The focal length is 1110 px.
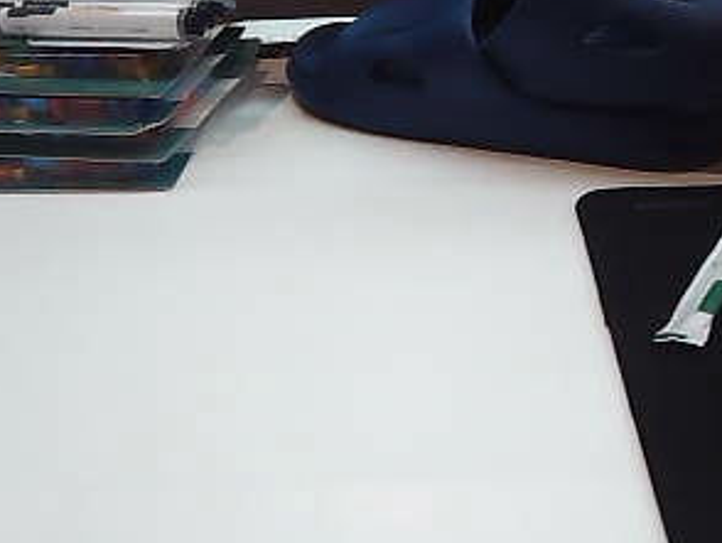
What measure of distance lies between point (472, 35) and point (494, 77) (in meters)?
0.03

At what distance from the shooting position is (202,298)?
1.551ft

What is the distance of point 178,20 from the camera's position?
0.59 metres

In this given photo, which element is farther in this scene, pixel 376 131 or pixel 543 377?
pixel 376 131

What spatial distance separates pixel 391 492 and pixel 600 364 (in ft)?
0.34

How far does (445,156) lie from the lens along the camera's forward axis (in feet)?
1.95

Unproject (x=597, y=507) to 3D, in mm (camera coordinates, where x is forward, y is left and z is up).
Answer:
(336, -73, -72)

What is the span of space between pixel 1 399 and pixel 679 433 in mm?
242

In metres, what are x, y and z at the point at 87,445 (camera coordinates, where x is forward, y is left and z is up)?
(0.385, 0.094, -0.060)

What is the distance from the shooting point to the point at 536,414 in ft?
1.25

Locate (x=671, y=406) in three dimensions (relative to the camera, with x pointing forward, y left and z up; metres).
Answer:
(0.376, -0.106, -0.046)

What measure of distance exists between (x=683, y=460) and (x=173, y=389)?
184 millimetres

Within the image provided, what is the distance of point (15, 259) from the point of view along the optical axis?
0.52 m

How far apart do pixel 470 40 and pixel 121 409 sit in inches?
11.06

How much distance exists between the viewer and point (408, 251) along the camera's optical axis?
1.631 ft

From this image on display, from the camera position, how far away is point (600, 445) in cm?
36.4

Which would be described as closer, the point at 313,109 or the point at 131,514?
the point at 131,514

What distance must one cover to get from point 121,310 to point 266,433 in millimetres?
114

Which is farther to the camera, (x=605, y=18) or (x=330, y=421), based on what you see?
(x=605, y=18)

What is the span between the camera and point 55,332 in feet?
1.50

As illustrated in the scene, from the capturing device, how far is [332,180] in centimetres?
57.3

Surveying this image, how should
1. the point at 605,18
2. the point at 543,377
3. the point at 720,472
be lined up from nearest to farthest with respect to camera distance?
the point at 720,472
the point at 543,377
the point at 605,18

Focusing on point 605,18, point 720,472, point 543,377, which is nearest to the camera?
point 720,472
